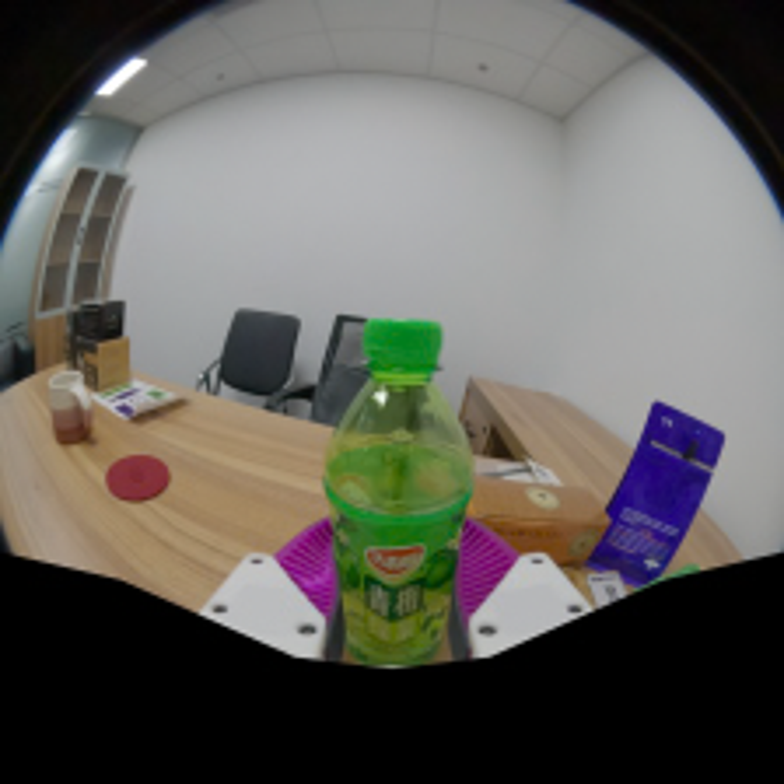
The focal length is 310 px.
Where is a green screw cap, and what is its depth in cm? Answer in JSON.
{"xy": [404, 348], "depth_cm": 9.2}
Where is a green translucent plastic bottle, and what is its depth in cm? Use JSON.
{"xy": [397, 491], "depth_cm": 8.7}
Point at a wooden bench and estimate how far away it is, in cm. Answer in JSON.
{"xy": [218, 463], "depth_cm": 31.7}
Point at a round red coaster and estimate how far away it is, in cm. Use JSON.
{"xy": [141, 477], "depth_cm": 23.2}
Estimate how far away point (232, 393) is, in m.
1.521
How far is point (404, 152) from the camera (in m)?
1.220
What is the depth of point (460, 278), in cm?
138.8
